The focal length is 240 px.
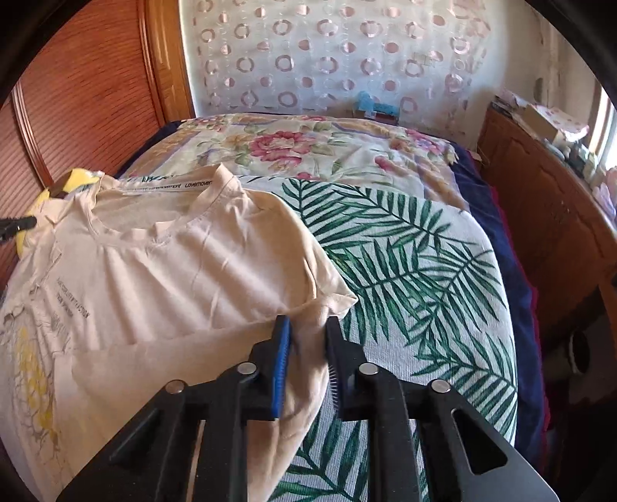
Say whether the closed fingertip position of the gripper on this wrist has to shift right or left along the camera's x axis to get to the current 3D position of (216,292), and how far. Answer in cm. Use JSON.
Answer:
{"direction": "left", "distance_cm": 5.8}

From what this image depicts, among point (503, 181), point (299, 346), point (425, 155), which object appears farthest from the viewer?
point (503, 181)

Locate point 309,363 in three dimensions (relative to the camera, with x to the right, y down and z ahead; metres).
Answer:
(0.001, 0.049, 0.110)

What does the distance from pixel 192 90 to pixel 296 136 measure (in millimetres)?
1524

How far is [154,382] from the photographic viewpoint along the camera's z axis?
0.332 feet

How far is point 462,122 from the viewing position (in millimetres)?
1276

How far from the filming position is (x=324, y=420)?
4.07 inches

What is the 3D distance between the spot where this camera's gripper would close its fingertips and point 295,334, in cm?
1.2

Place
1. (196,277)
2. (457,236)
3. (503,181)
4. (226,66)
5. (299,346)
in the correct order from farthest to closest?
(226,66) → (503,181) → (457,236) → (196,277) → (299,346)

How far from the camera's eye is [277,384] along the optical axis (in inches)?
3.07

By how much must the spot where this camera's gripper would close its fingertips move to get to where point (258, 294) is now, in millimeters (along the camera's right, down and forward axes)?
(-30, -18, 9)

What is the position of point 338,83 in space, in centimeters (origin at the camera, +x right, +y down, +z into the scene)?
(22.1, -128.7, 134.5)

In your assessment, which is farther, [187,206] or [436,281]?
[187,206]

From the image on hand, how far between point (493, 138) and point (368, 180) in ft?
4.541

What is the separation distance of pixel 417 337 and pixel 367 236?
85 mm

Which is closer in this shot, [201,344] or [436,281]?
[201,344]

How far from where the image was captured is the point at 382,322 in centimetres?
13.7

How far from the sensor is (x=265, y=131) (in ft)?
2.980

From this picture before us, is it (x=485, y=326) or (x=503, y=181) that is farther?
(x=503, y=181)

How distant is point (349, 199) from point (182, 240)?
14.6cm

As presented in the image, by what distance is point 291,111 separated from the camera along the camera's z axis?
1576 mm

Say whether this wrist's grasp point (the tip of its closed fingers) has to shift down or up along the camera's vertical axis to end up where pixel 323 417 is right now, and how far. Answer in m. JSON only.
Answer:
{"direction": "down", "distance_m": 0.043}

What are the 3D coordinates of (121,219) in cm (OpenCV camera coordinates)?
(-19.3, -4.5, 18.8)

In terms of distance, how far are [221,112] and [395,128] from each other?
151.8cm

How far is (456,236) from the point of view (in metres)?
0.177

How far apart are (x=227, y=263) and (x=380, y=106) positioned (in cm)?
169.6

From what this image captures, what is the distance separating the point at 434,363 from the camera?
118 millimetres
